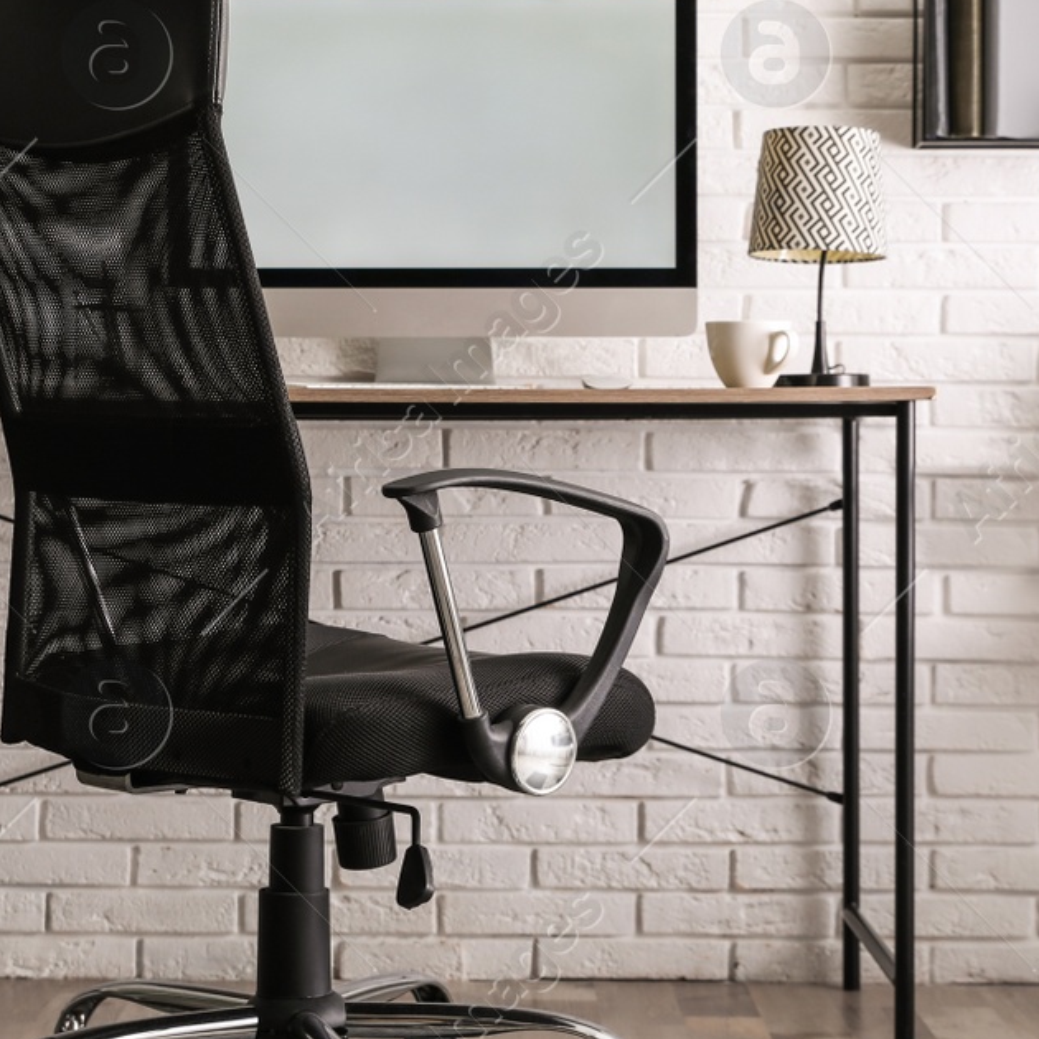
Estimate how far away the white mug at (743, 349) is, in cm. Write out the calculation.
Edge pixels: (708, 347), (791, 347)
Real size ~ 10.5 cm
Size in pixels = 791 - 708 = 83 px
Focal length ~ 1940 px
Depth = focal length * real size / size in pixels = 1940 * 10.5 / 83 = 245.4 cm
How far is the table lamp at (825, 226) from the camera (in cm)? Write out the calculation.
Edge pixels: (817, 125), (817, 385)
Real size ~ 33.3 cm
Size in pixels = 385 - 125 = 260 px
Depth = focal length * real size / size in pixels = 1940 * 33.3 / 260 = 248.5 cm
